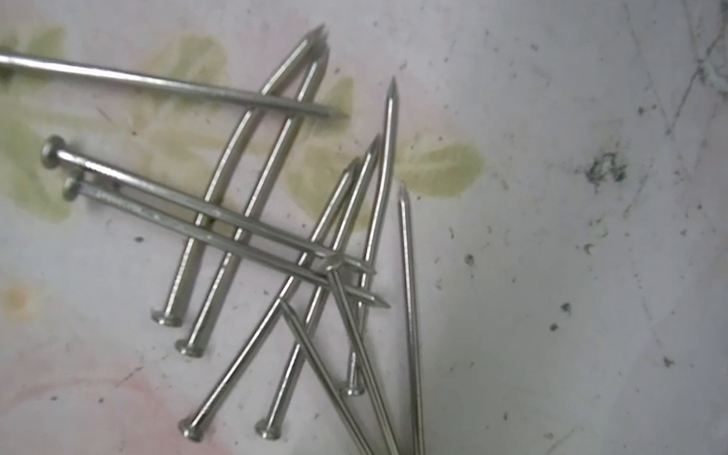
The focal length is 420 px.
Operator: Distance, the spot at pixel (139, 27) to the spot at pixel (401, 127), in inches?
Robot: about 2.5 inches
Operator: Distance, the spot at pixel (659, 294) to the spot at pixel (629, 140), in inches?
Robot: about 1.8 inches
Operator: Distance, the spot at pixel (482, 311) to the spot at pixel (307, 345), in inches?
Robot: about 2.0 inches
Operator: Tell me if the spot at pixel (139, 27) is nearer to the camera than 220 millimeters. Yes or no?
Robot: yes
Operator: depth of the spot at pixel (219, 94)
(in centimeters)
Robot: about 9.8 centimeters
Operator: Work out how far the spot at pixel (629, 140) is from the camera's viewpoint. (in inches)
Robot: about 5.1 inches
